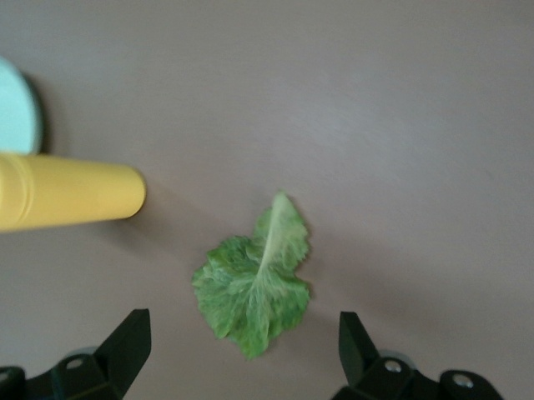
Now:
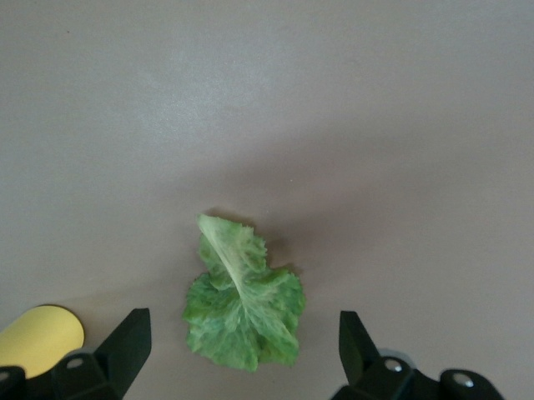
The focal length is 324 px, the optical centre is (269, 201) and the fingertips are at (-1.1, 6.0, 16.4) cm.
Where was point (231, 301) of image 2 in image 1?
[248, 272]
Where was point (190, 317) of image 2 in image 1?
[212, 257]
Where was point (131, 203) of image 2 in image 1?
[241, 149]
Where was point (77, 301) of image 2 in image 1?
[154, 184]
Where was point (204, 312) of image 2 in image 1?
[224, 263]
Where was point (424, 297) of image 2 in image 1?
out of view
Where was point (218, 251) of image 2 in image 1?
[271, 227]
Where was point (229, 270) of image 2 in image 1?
[266, 248]
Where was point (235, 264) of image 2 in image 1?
[274, 247]
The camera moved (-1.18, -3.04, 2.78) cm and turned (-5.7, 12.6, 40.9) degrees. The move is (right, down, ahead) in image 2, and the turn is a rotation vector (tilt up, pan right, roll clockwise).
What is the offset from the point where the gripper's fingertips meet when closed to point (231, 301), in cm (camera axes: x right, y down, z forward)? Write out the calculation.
Same point in image 1: (248, 272)
Lens distortion: small
Without the rotation = (248, 272) rotated by (5.7, -12.6, -40.9) degrees = (223, 263)
Parallax in y = 263 - 301 = -38 px
Pixels from centre = 263 - 201 = 62 px
Depth = (focal length · move down - pixels from centre · move ahead) / parallax = (324 · (-3.04) - 62 · 2.78) / (-38) = (-984.96 - 172.36) / (-38) = -1157.32 / (-38) = 30.5 cm
Right of the camera = (x - centre x) · depth / focal length = (231 - 269) · 30.5 / 324 = -3.6 cm
Down from the camera = (y - centre y) · depth / focal length = (301 - 201) · 30.5 / 324 = 9.4 cm
From the fingertips = (right, down, depth) - fingertips = (-3.6, 9.4, 30.5) - (-1.1, 6.0, 16.4) = (-2.5, 3.4, 14.1) cm
Would closing now pinch that exact spot? no
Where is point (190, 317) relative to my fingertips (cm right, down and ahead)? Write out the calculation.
Same point in image 1: (212, 257)
Lens distortion: small
Without the rotation = (212, 257) rotated by (5.7, -12.6, -40.9) degrees = (185, 278)
Parallax in y = 278 - 317 = -39 px
Pixels from centre = 278 - 201 = 77 px
Depth = (focal length · move down - pixels from centre · move ahead) / parallax = (324 · (-3.04) - 77 · 2.78) / (-39) = (-984.96 - 214.06) / (-39) = -1199.02 / (-39) = 30.7 cm
Right of the camera ≈ -7.5 cm
Down from the camera ≈ 11.2 cm
From the fingertips = (right, down, depth) - fingertips = (-7.5, 11.2, 30.7) - (-1.1, 6.0, 16.4) = (-6.4, 5.2, 14.3) cm
Would closing now pinch that exact spot? no
